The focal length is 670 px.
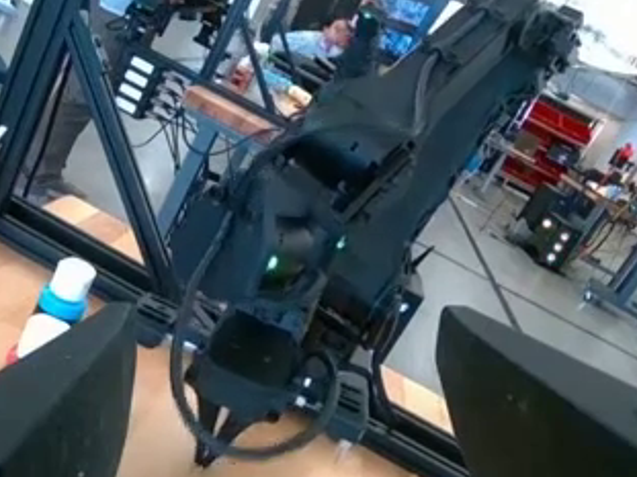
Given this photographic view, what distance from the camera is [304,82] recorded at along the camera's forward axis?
273.5 centimetres

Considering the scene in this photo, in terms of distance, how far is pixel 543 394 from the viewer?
0.081 meters

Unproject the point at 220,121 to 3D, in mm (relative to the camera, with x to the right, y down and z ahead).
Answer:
(-270, -317, 1781)

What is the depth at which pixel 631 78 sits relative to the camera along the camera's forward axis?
16.507 ft

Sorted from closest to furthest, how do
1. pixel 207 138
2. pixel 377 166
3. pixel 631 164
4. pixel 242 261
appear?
1. pixel 242 261
2. pixel 377 166
3. pixel 207 138
4. pixel 631 164

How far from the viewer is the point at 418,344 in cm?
337.9

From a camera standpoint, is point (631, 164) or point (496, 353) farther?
point (631, 164)

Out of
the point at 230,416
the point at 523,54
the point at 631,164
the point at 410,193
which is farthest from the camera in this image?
the point at 631,164

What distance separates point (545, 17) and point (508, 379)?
1.615ft

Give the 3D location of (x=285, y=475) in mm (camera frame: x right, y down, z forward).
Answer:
(-28, 189, 537)

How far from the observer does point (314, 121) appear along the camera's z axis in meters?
0.419

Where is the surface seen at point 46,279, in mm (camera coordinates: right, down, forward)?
(-261, 39, 609)

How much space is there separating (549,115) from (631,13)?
86.5cm

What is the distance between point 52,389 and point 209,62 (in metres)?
1.986

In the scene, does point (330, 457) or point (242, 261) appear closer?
point (242, 261)

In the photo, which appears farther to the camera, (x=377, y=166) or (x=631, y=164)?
(x=631, y=164)

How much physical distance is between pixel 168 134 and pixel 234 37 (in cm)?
35.8

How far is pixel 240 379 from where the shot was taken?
0.396 m

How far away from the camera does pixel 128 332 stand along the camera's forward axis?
0.313 feet

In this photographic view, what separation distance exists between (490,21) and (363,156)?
16.8 cm

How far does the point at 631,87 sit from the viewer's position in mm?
5155

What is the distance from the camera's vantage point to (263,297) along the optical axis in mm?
390

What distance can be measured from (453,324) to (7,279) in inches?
21.88
